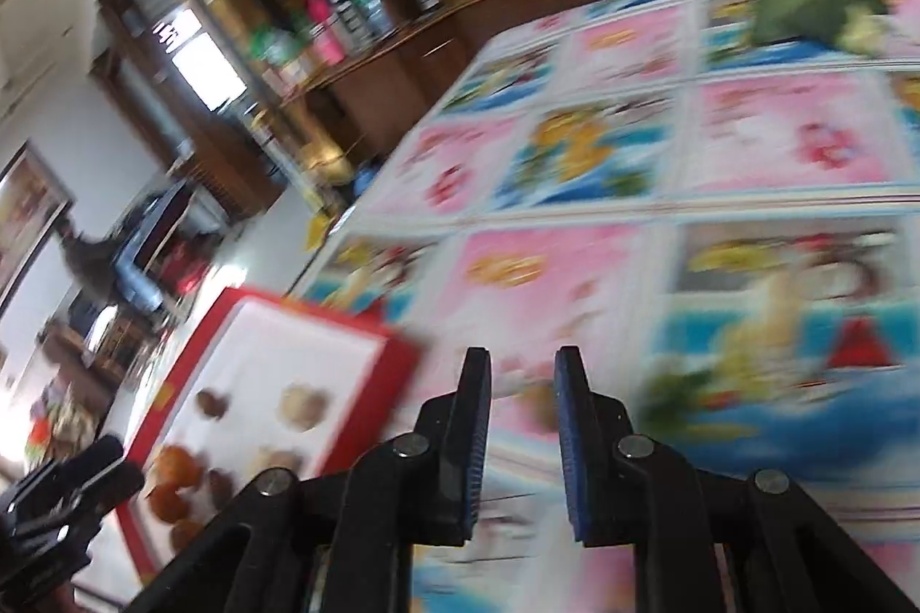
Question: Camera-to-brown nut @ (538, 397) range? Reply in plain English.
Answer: The estimated depth of the brown nut @ (538, 397) from the camera is 198 mm.

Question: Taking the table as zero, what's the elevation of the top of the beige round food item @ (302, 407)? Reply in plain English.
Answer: The top of the beige round food item @ (302, 407) is 26 mm above the table.

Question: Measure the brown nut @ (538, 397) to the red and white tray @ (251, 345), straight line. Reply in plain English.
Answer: The red and white tray @ (251, 345) lies at a distance from the brown nut @ (538, 397) of about 269 mm.

